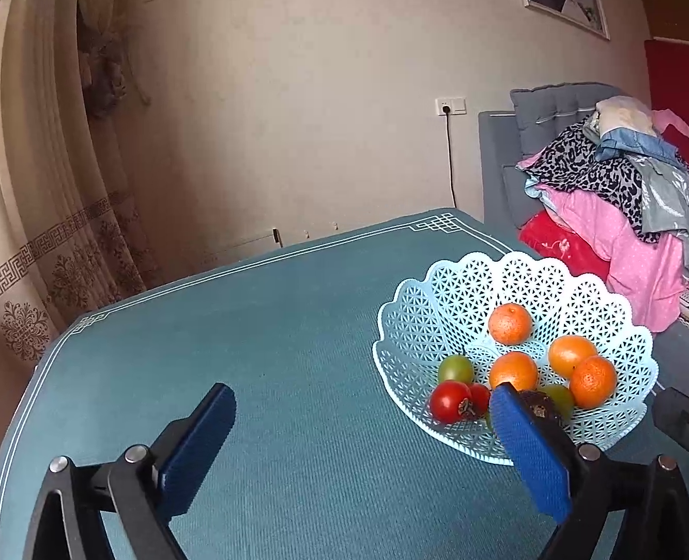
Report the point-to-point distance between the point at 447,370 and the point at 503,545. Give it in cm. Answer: That's roughly 13.4 cm.
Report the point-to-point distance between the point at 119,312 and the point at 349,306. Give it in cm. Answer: That's roughly 41.0 cm.
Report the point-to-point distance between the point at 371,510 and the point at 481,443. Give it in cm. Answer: That's roughly 8.4 cm.
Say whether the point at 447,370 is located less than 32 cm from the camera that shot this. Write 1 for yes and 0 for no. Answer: 1
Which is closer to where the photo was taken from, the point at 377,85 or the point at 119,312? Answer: It's the point at 119,312.
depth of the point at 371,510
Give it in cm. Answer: It's roughly 16.2 cm from the lens.
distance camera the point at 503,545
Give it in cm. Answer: Roughly 11.9 cm from the viewpoint.
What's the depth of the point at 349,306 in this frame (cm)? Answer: It's about 35.7 cm away.
